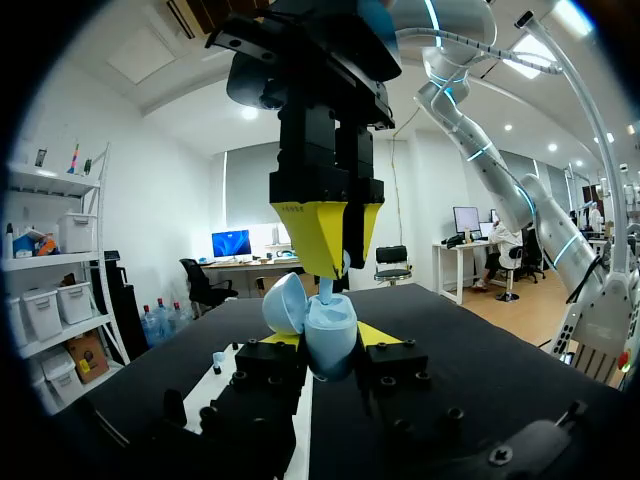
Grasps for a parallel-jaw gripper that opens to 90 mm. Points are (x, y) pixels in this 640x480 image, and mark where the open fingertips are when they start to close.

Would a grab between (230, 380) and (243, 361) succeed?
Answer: No

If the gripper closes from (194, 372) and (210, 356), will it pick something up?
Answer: No

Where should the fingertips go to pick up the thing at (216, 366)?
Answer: [[216, 378], [232, 359]]

